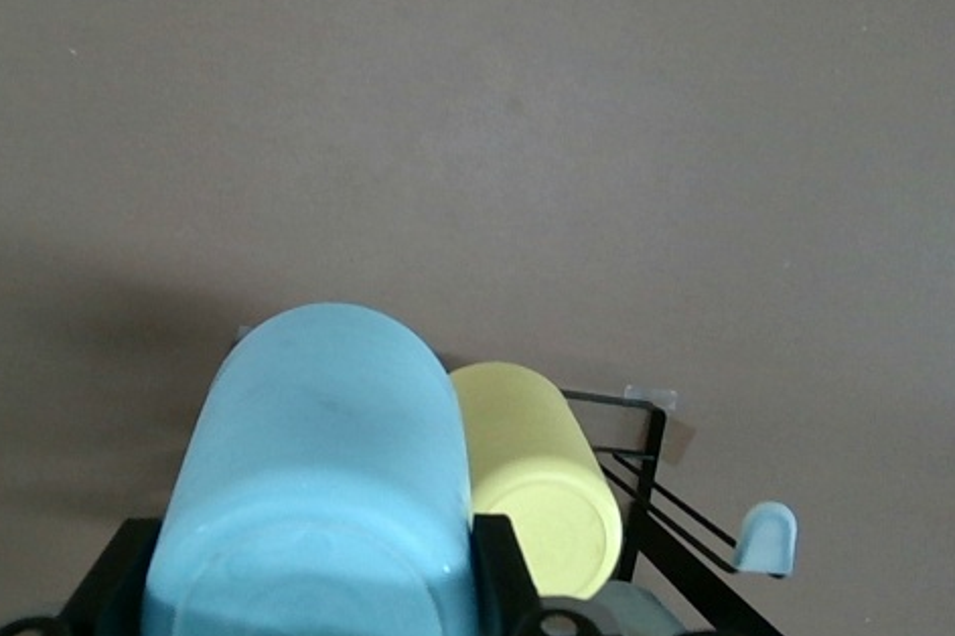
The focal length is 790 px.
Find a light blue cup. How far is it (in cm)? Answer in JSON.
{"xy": [309, 590], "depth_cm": 12.3}
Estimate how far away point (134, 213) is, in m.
0.39
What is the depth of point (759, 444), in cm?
44.2
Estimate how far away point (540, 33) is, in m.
0.40
